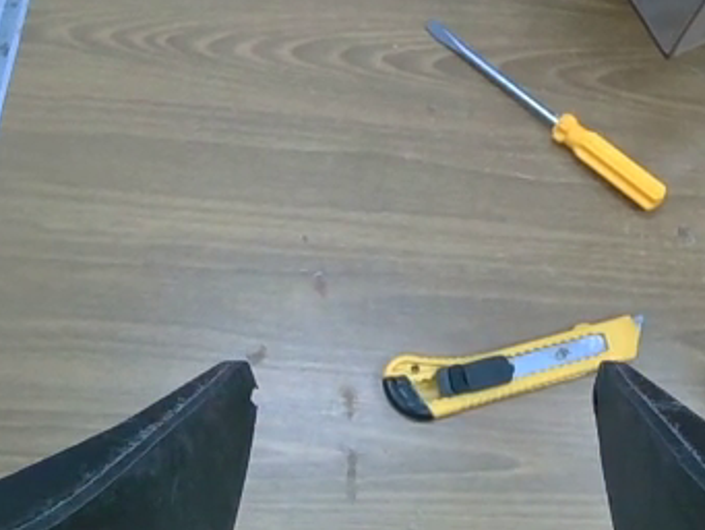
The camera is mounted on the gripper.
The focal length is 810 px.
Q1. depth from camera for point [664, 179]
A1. I'd estimate 42.3 cm.

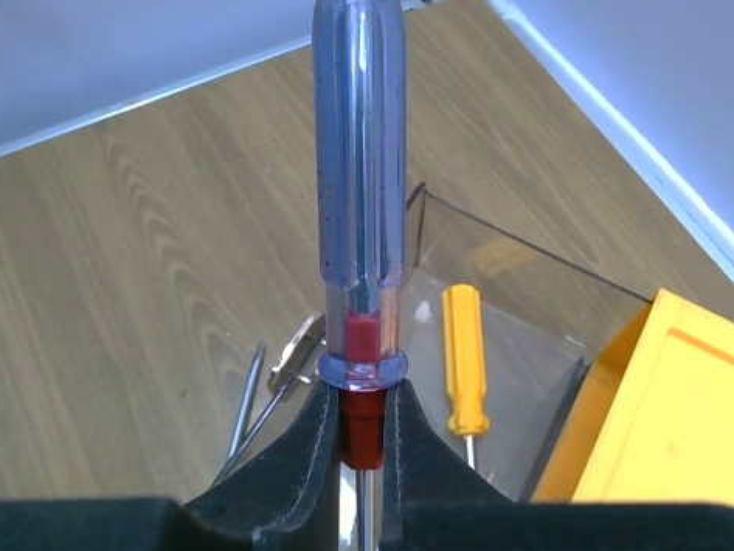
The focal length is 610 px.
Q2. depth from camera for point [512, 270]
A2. I'd estimate 25.5 cm.

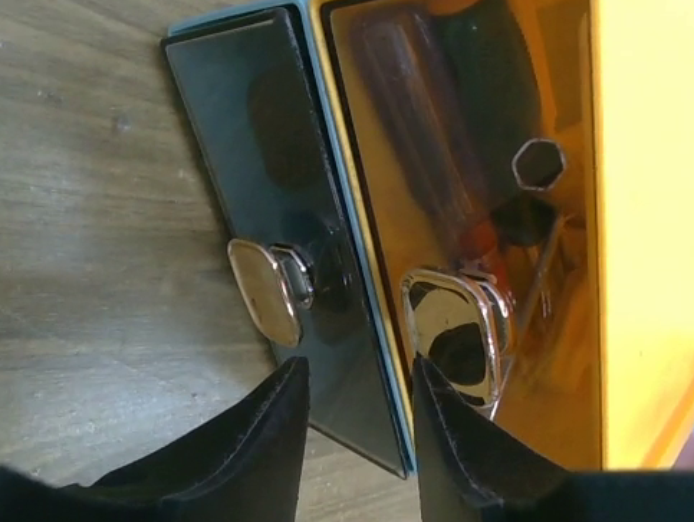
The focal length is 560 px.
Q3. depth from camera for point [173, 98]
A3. I'd estimate 19.9 cm.

